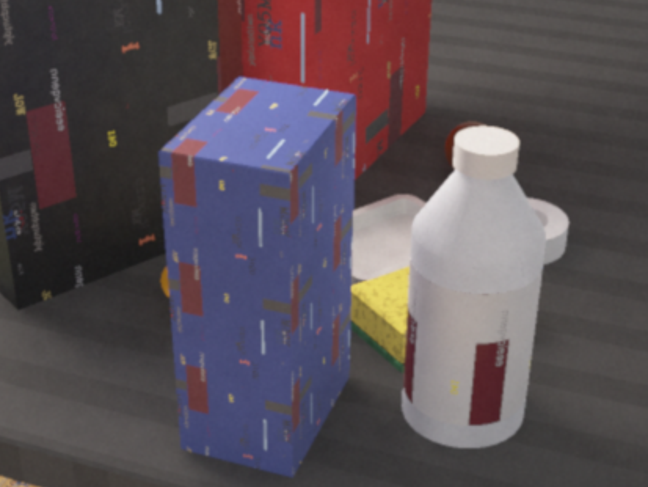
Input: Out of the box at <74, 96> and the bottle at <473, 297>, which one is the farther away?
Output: box
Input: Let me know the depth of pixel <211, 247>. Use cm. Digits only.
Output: 53.4
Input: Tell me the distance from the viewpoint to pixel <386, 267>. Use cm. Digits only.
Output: 75.6
